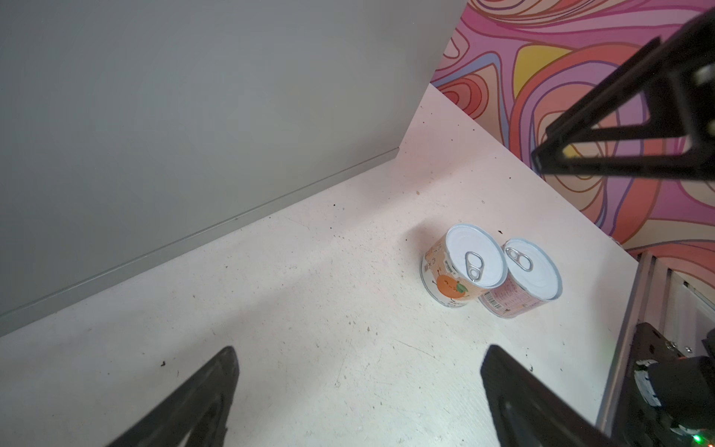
### lateral delta fingertips to the pink can at 532,286
Answer in mm. Count right as positive.
193

### The pink can at 532,286: still ahead of the fingertips after they advance 270 millimetres in the direction they face? Yes or no?
No.

